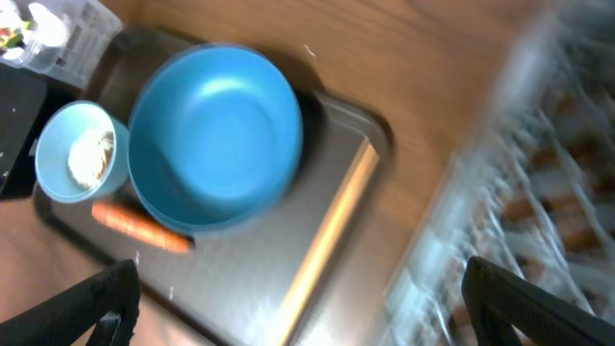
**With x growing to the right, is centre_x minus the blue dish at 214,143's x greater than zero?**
yes

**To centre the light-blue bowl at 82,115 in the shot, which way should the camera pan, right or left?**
left

